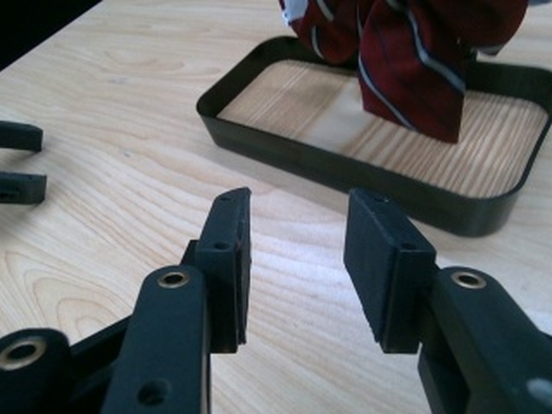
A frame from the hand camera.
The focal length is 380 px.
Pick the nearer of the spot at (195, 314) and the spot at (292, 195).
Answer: The spot at (195, 314).
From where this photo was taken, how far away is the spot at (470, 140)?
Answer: Depth: 8.0 inches.
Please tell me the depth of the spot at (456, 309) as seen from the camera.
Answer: 2.5 inches or so.
